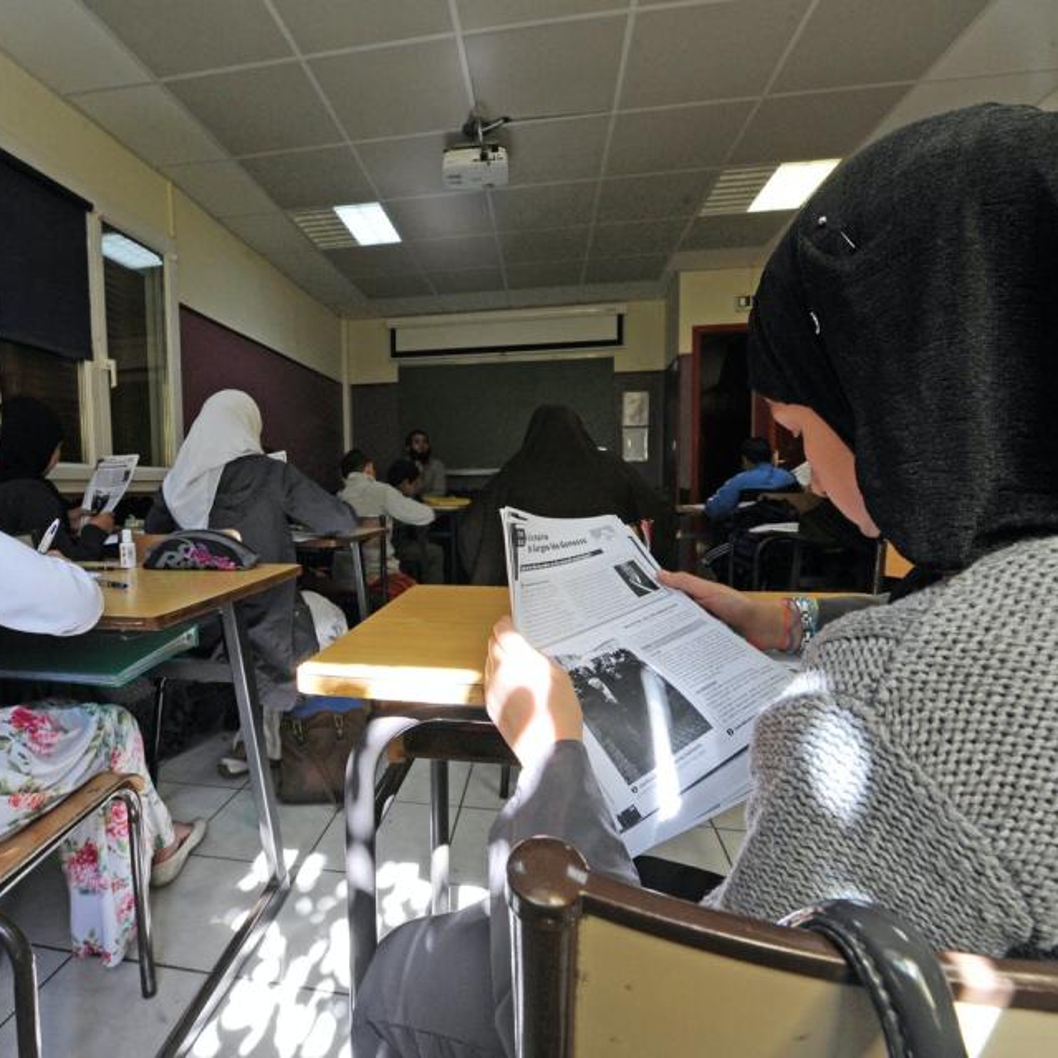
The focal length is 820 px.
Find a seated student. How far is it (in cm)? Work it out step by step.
Pixel: (264, 525)
Opposite edges: (221, 389), (277, 754)
Span in the image = sqrt((277 - 221)^2 + (754 - 389)^2) = 369 px
Actual span ≈ 111.6 cm
Distance from the camera = focal length * actual span / span in the image = 820 * 111.6 / 369 = 248.0 cm
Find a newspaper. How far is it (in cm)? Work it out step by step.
Pixel: (639, 673)
Opposite edges: (507, 507), (722, 808)
Span in the image = sqrt((722 - 507)^2 + (808 - 507)^2) = 370 px
Actual span ≈ 34.5 cm
Distance from the camera = focal length * actual span / span in the image = 820 * 34.5 / 370 = 76.5 cm
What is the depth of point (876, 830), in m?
0.438
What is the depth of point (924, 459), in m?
0.491
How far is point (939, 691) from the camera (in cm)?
43.4
